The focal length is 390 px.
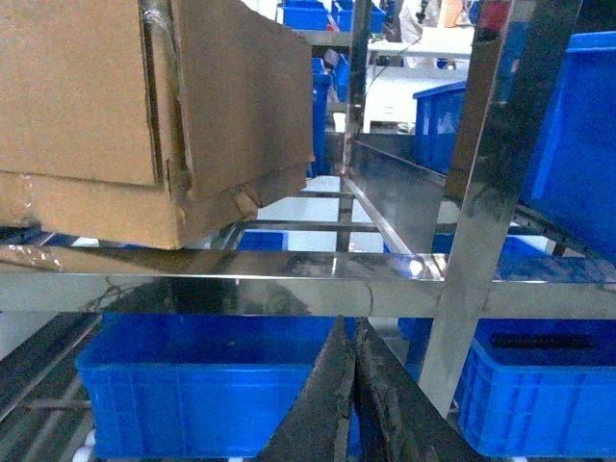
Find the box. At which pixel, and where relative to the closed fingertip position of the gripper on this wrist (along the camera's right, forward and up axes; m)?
[107, 107], offset (-0.151, 0.162, 0.114)

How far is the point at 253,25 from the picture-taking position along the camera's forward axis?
36.0 centimetres

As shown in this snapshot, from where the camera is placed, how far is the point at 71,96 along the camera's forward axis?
26.9 centimetres

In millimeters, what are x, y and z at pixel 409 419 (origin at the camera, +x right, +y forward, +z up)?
(16, 66, -31)

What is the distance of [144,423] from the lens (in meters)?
0.573

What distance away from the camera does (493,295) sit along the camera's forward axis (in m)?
0.308

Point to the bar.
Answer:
(242, 290)

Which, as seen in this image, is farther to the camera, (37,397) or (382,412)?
(37,397)

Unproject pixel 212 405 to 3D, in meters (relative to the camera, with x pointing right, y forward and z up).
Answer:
(-0.149, 0.565, -0.245)

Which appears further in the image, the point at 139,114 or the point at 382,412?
the point at 139,114

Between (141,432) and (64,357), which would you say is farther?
(64,357)

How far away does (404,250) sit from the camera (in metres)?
0.462

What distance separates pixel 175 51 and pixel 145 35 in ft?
0.064

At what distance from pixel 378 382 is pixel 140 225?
0.273 meters

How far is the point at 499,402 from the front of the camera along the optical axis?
22.88 inches

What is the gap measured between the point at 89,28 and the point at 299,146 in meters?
0.314

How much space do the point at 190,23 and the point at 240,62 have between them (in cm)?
8.2

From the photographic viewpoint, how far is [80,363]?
0.545m

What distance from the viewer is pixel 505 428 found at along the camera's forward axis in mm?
596
